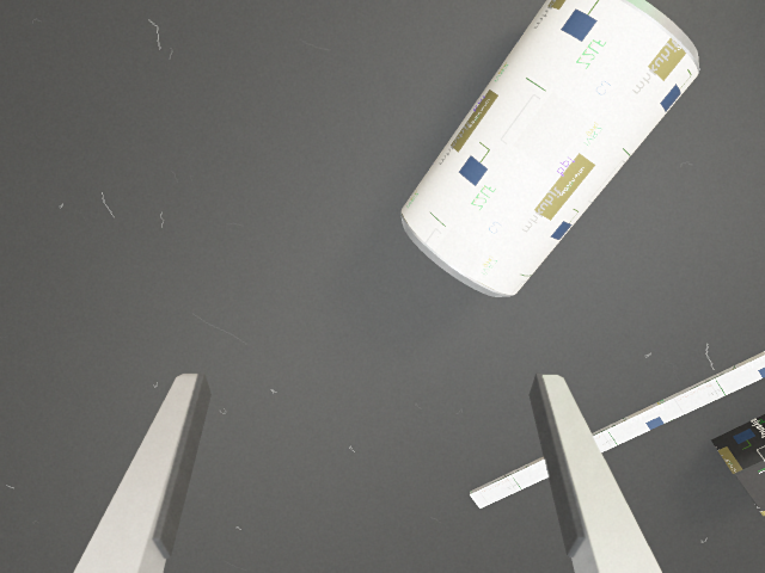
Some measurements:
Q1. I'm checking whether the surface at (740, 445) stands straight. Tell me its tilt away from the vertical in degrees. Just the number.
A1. 0

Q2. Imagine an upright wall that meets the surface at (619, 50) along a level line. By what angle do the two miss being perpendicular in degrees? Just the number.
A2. 1

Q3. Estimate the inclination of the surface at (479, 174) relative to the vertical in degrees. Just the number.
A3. 63

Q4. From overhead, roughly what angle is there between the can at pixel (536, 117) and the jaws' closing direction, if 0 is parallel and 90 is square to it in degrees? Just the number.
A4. 57

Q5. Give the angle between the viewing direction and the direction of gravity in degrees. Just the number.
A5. 20

